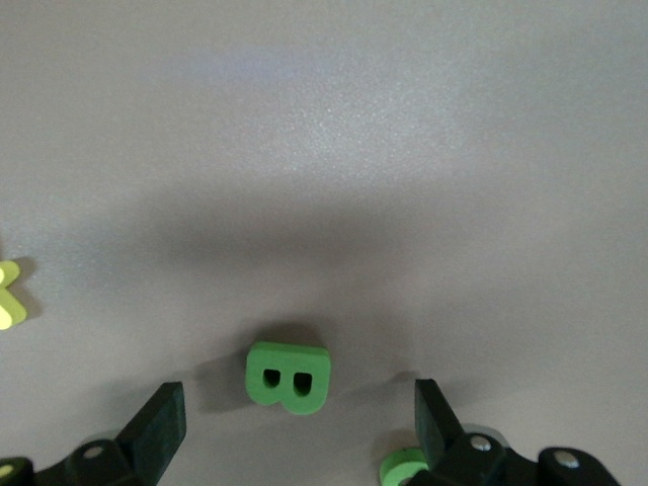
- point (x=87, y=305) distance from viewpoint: 15 cm
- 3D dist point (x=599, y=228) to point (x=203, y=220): 15 cm
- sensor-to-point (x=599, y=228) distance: 14 cm
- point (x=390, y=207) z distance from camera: 14 cm
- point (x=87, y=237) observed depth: 14 cm
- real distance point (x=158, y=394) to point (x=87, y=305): 4 cm
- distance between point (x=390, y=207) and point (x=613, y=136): 8 cm
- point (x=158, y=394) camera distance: 14 cm
